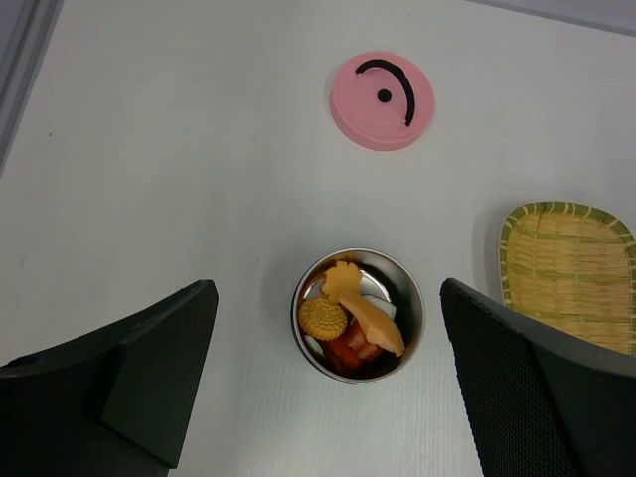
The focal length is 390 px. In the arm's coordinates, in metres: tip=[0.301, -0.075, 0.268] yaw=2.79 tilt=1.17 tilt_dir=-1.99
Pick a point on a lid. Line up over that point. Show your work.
Lid: at (383, 101)
Going straight down, the gripper lands at: (292, 327)
Gap right in the picture ≈ 0.099 m
Gap up in the picture ≈ 0.258 m
Picture right, in the arm's axes = (cos(yaw), sin(yaw)) = (cos(2.79), sin(2.79)) = (-0.939, 0.344)
Picture up, in the arm's axes = (-sin(yaw), cos(yaw)) = (-0.344, -0.939)
Move = gap right × picture right + gap up × picture up = 0.099 × (-0.939, 0.344) + 0.258 × (-0.344, -0.939) = (-0.182, -0.208) m
Target = tip + move = (0.301, -0.075) + (-0.182, -0.208) = (0.119, -0.283) m
Distance to move = √((-0.182)² + (-0.208)²) = 0.276 m
Lined up before the move (within 0.02 m)? 0.276 ≥ 0.02, so no
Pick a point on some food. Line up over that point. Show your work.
Food: at (321, 318)
Going straight down, the gripper lands at: (292, 327)
Gap right in the picture ≈ 0.027 m
Gap up in the picture ≈ 0.010 m
Picture right, in the arm's axes = (cos(yaw), sin(yaw)) = (cos(2.79), sin(2.79)) = (-0.939, 0.344)
Picture up, in the arm's axes = (-sin(yaw), cos(yaw)) = (-0.344, -0.939)
Move = gap right × picture right + gap up × picture up = 0.027 × (-0.939, 0.344) + 0.010 × (-0.344, -0.939) = (-0.029, 0.000) m
Target = tip + move = (0.301, -0.075) + (-0.029, 0.000) = (0.272, -0.075) m
Distance to move = √((-0.029)² + 0.000²) = 0.029 m
Lined up before the move (within 0.02 m)? 0.029 ≥ 0.02, so no
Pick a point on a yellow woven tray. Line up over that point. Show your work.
Yellow woven tray: at (566, 252)
Going straight down, the gripper lands at: (292, 327)
Gap right in the picture ≈ 0.313 m
Gap up in the picture ≈ 0.089 m
Picture right, in the arm's axes = (cos(yaw), sin(yaw)) = (cos(2.79), sin(2.79)) = (-0.939, 0.344)
Picture up, in the arm's axes = (-sin(yaw), cos(yaw)) = (-0.344, -0.939)
Move = gap right × picture right + gap up × picture up = 0.313 × (-0.939, 0.344) + 0.089 × (-0.344, -0.939) = (-0.325, 0.024) m
Target = tip + move = (0.301, -0.075) + (-0.325, 0.024) = (-0.024, -0.051) m
Distance to move = √((-0.325)² + 0.024²) = 0.326 m
Lined up before the move (within 0.02 m)? 0.326 ≥ 0.02, so no
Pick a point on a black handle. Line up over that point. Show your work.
Black handle: at (374, 64)
Going straight down, the gripper lands at: (292, 327)
Gap right in the picture ≈ 0.087 m
Gap up in the picture ≈ 0.303 m
Picture right, in the arm's axes = (cos(yaw), sin(yaw)) = (cos(2.79), sin(2.79)) = (-0.939, 0.344)
Picture up, in the arm's axes = (-sin(yaw), cos(yaw)) = (-0.344, -0.939)
Move = gap right × picture right + gap up × picture up = 0.087 × (-0.939, 0.344) + 0.303 × (-0.344, -0.939) = (-0.186, -0.255) m
Target = tip + move = (0.301, -0.075) + (-0.186, -0.255) = (0.115, -0.330) m
Distance to move = √((-0.186)² + (-0.255)²) = 0.316 m
Lined up before the move (within 0.02 m)? 0.316 ≥ 0.02, so no
